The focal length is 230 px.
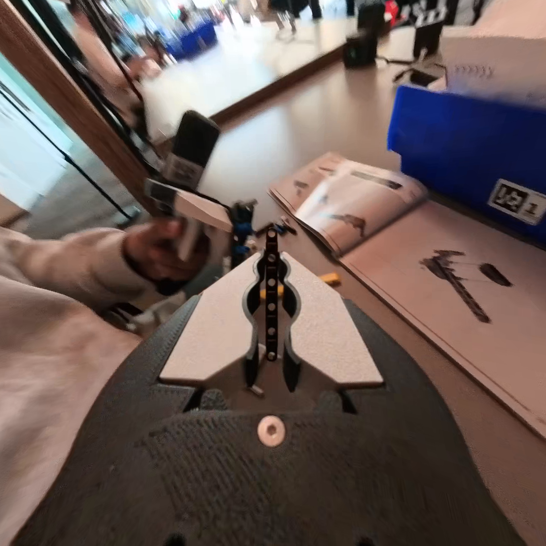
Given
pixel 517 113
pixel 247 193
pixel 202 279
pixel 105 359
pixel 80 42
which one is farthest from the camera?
pixel 80 42

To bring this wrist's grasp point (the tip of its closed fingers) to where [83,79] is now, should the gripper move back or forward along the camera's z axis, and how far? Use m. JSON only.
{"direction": "forward", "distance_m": 0.420}

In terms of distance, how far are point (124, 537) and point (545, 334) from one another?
24.8 centimetres

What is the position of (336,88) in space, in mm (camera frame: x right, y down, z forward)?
(147, -428, 529)

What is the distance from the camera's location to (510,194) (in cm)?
19.7

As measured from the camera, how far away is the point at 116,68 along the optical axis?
1.364 m

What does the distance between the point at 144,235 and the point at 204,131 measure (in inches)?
5.23

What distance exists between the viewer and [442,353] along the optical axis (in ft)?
0.577

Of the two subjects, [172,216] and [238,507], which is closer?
[238,507]

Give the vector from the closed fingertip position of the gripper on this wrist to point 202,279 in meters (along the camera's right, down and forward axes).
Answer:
(-0.095, 0.023, 0.154)

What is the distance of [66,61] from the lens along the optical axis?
54.6cm

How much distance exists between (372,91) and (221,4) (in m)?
4.061

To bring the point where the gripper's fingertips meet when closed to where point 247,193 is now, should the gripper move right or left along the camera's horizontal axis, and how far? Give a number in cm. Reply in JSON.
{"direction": "left", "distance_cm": 4.4}

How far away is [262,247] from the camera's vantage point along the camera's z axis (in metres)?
0.306

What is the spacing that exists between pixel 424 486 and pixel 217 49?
1784 mm

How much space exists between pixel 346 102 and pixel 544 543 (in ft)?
1.978

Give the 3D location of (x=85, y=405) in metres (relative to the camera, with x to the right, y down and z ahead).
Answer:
(-0.152, 0.108, 0.186)

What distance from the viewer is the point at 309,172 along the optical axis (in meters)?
0.361

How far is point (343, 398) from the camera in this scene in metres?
0.061

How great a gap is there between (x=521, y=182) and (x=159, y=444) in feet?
0.930

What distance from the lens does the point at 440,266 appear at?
21.2 cm

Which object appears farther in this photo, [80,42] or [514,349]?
[80,42]

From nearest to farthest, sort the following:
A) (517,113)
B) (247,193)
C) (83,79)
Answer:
(517,113) → (247,193) → (83,79)

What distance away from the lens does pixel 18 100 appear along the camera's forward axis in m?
1.786

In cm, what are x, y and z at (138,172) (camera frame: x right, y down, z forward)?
(-98.2, -73.0, 166.8)

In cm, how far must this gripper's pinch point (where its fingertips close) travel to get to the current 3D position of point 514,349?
18.3

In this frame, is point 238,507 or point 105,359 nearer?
point 238,507
